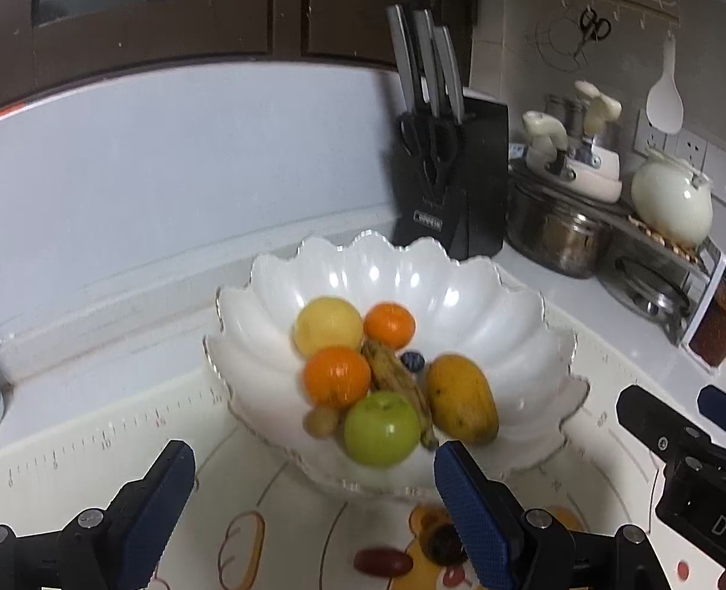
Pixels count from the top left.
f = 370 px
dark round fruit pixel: (x=444, y=541)
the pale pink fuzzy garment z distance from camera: Not in this picture.
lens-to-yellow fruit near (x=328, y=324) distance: 27.0 cm.
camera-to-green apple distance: 20.3 cm.
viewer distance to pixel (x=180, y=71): 25.3 cm.
